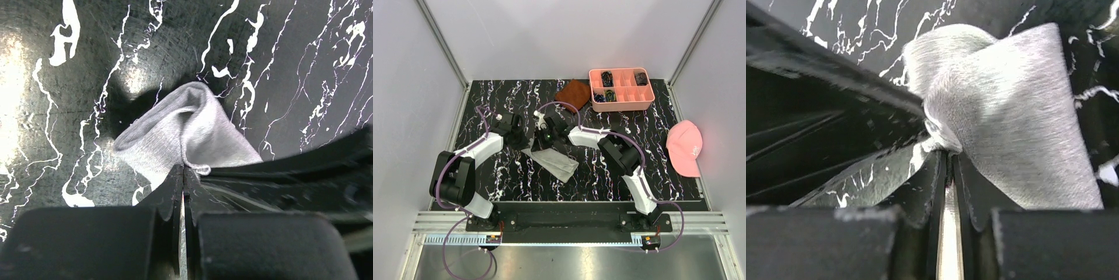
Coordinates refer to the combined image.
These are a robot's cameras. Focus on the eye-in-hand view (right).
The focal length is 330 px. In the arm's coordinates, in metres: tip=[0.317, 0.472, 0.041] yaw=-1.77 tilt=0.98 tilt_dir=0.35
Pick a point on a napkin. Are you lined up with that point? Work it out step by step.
Napkin: pixel (1021, 105)
Where the gripper would land if it went straight down: (950, 151)
Offset right in the picture ≈ 0.033 m
Offset up in the picture ≈ 0.022 m
Picture right, in the arm's axes = (cos(yaw), sin(yaw)) = (cos(-1.77), sin(-1.77)) = (-0.198, -0.980)
Picture up, in the arm's axes = (-sin(yaw), cos(yaw)) = (0.980, -0.198)
Move = offset right × picture right + offset up × picture up = 0.033 × (-0.198, -0.980) + 0.022 × (0.980, -0.198) = (0.015, -0.037) m
Target = tip + move = (0.317, 0.472) + (0.015, -0.037) = (0.332, 0.435) m
Distance to move = √(0.015² + (-0.037)²) = 0.040 m
Lined up (within 0.02 m)? 0.040 ≥ 0.02, so no
